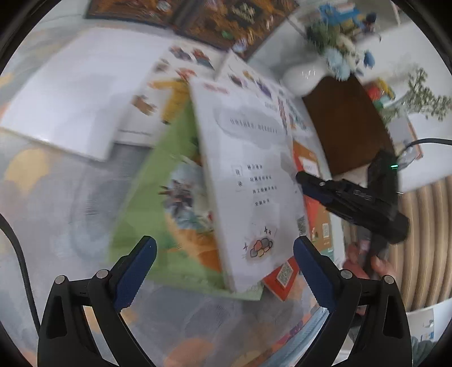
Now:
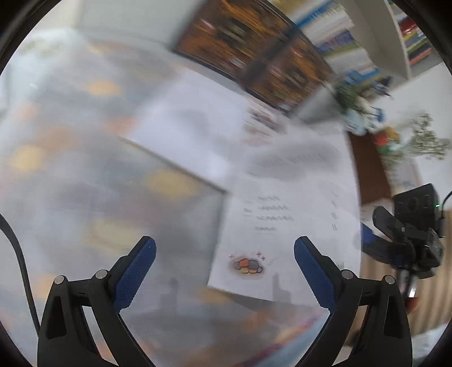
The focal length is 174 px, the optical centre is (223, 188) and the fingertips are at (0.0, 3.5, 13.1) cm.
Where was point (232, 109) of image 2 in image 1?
[148, 56]
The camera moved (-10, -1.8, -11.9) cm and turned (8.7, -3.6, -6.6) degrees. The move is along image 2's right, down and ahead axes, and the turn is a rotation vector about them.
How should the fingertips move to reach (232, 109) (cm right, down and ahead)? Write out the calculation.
Match in image 1: (148, 56)
Lens distortion: too large to triangulate
Estimated depth ≈ 31.9 cm
Right of the camera ≈ 1.7 cm
Down from the camera ≈ -15.4 cm
Offset = (right, down, depth) - fingertips = (1.7, -15.4, 31.9) - (0.0, 3.5, 13.1) = (1.7, -18.9, 18.8) cm
Between the fingers? no
